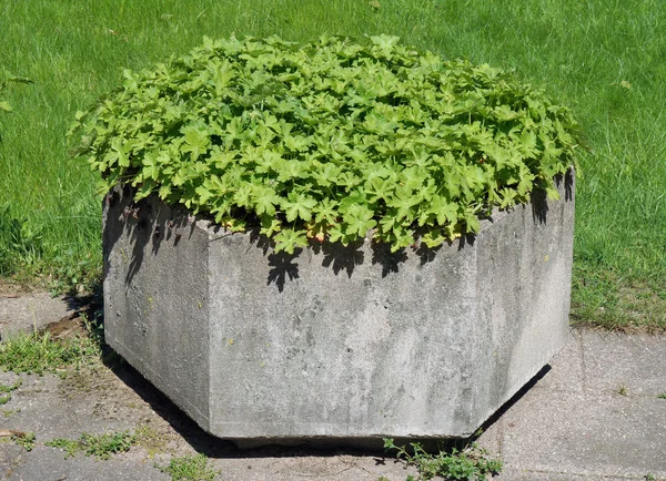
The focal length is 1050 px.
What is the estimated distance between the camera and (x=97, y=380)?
14.1 feet

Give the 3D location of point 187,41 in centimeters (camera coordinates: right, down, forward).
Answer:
(-102, -139, 732)

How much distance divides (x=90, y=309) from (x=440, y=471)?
6.51ft

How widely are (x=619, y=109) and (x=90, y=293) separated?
3.52 m

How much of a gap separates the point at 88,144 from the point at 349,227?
1.26 meters

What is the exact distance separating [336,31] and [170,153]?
13.8 ft

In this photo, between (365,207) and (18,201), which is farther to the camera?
(18,201)

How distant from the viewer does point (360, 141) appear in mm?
3570

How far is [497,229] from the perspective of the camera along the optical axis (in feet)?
11.5

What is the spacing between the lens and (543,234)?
3.83 meters

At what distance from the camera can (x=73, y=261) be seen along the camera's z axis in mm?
5234

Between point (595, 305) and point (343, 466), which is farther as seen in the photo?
point (595, 305)

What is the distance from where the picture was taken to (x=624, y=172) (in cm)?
587

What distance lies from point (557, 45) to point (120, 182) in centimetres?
447

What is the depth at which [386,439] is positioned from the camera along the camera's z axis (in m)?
3.63

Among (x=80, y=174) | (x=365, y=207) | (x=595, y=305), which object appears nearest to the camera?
(x=365, y=207)

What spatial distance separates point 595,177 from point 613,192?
0.16 metres

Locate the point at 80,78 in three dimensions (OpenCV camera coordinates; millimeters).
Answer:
(-1675, -1078, 6934)

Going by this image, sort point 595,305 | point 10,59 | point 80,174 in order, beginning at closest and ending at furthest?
point 595,305, point 80,174, point 10,59

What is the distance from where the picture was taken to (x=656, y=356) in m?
4.55

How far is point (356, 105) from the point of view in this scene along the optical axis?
12.7ft

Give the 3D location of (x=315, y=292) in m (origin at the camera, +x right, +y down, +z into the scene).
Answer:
(-0.06, 0.17, 3.40)
